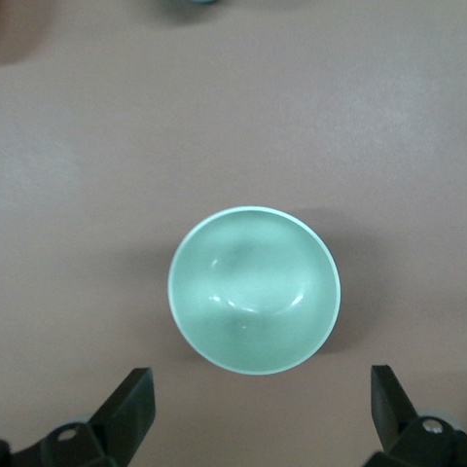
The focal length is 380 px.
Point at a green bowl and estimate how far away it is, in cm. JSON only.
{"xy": [254, 284], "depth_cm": 34.4}
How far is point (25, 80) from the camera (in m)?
0.337
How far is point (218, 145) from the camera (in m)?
0.331
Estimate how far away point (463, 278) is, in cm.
32.8
